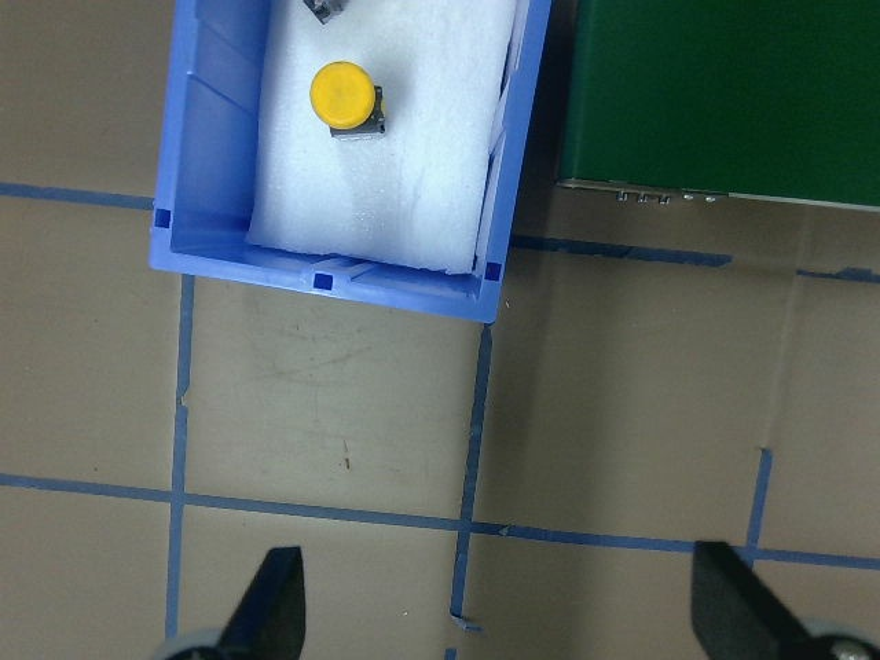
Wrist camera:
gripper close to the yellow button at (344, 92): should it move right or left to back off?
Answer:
right
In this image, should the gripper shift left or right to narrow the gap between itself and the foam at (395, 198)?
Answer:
left
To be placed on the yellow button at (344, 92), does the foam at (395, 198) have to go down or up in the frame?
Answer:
up
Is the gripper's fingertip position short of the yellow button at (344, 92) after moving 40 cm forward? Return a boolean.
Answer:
False
